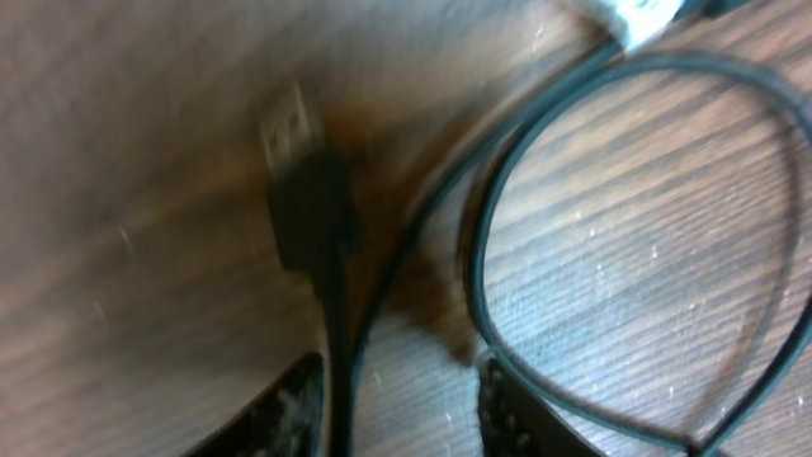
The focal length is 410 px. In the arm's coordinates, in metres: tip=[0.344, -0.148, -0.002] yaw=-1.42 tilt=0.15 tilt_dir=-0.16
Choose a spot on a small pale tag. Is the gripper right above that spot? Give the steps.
Small pale tag: at (636, 19)
Spot straight below the gripper: (402, 361)
Gap right in the picture ~ 0.043 m
Gap up in the picture ~ 0.076 m
Picture right, in the arm's axes = (cos(yaw), sin(yaw)) = (cos(-1.42), sin(-1.42)) = (0.150, -0.989)
Picture up, in the arm's axes = (-sin(yaw), cos(yaw)) = (0.989, 0.150)
Move = gap right * picture right + gap up * picture up = 0.043 * (0.150, -0.989) + 0.076 * (0.989, 0.150) = (0.082, -0.031) m
Goal = tip + move = (0.344, -0.148) + (0.082, -0.031) = (0.426, -0.179) m
Length of the move = sqrt(0.082**2 + (-0.031)**2) = 0.088 m
Lined up (within 0.02 m)? 0.088 >= 0.02, so no
